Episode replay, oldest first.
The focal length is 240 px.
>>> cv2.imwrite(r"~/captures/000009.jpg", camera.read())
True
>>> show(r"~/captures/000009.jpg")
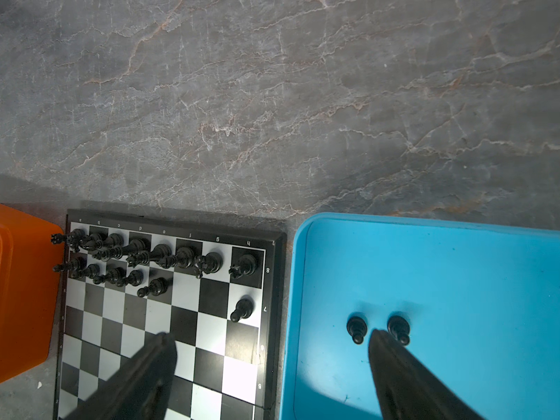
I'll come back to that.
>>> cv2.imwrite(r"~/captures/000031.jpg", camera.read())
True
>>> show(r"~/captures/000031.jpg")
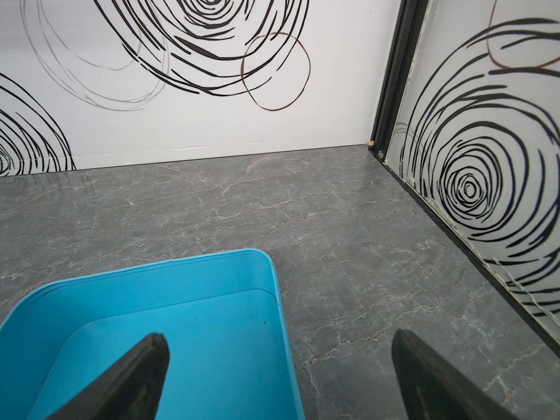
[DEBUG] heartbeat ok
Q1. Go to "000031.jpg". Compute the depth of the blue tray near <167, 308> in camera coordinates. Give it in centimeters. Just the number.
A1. 21.6

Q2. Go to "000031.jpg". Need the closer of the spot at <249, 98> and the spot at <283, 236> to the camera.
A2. spot at <283, 236>

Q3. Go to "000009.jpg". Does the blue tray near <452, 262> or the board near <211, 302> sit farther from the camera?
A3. board

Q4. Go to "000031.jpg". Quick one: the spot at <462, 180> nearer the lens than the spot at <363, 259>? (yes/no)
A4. No.

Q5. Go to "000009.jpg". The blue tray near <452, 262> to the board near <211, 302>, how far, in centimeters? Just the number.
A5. 20.0

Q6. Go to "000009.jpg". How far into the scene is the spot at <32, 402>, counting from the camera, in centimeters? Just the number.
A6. 31.6

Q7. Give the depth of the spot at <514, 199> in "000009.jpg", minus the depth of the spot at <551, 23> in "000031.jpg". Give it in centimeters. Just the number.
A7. -4.7

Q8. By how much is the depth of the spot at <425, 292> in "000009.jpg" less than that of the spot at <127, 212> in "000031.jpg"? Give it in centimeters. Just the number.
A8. 14.5

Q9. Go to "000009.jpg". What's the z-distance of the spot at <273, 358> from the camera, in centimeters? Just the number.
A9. 20.4

